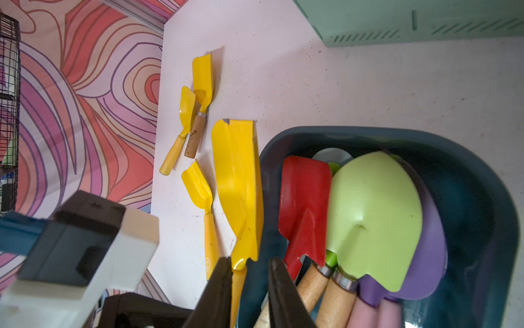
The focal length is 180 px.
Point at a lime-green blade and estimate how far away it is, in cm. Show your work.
Location: (375, 210)
Edges: (351, 276), (394, 159)
Size in pixels = √((394 - 351)² + (276 - 159)²) = 125 px
Real size ≈ 9.7 cm
Distance = focal length · real size / size in pixels = 180 · 9.7 / 125 = 14.0 cm
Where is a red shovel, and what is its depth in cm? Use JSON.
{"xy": [306, 173], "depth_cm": 18.3}
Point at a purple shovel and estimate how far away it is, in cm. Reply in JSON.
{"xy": [426, 270], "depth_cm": 13.1}
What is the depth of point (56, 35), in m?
0.45
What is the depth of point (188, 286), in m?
0.41
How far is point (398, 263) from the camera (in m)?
0.14
